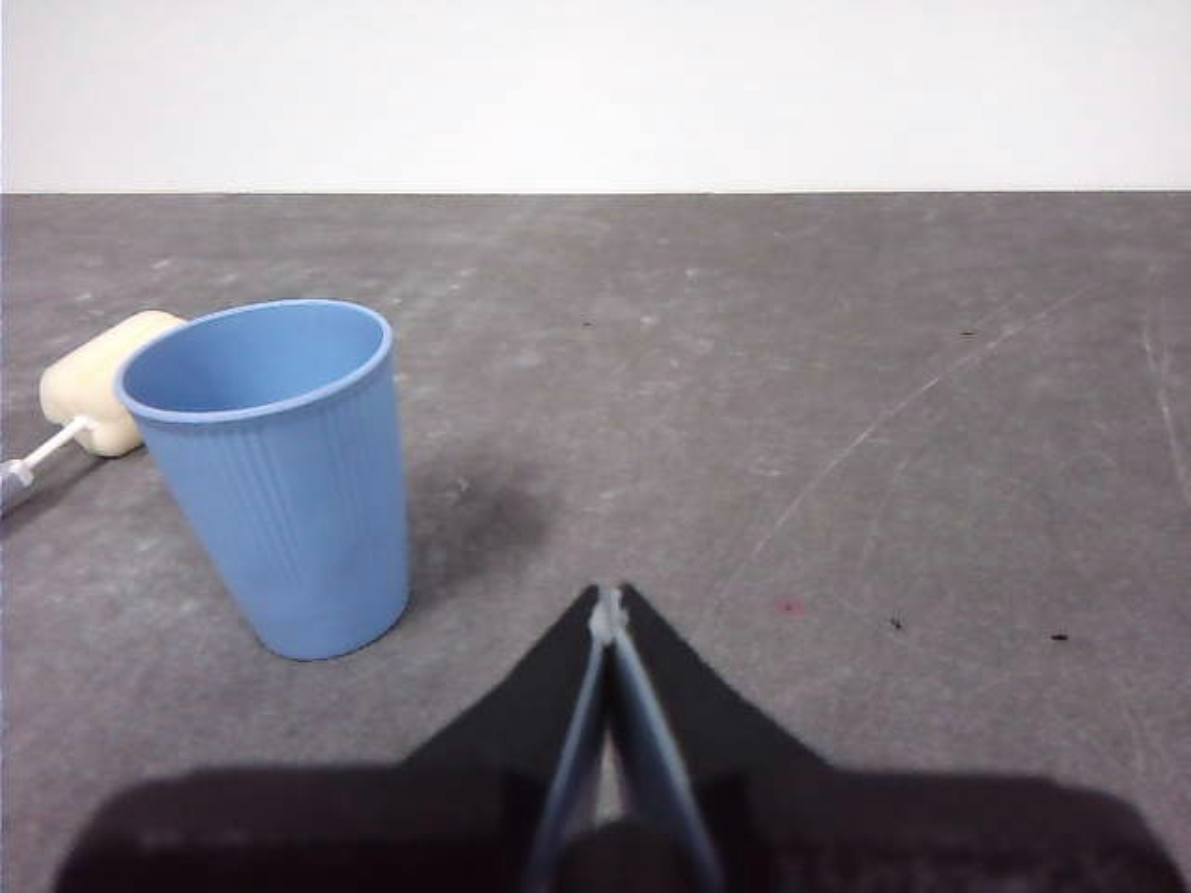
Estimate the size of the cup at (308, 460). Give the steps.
Physical size ≈ 12.4 cm
Opposite edges: (225, 310), (397, 619)
Size in the image = sqrt((397 - 225)^2 + (619 - 310)^2) = 354 px
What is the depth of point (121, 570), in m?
0.345
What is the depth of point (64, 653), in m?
0.305
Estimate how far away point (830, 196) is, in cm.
70.1
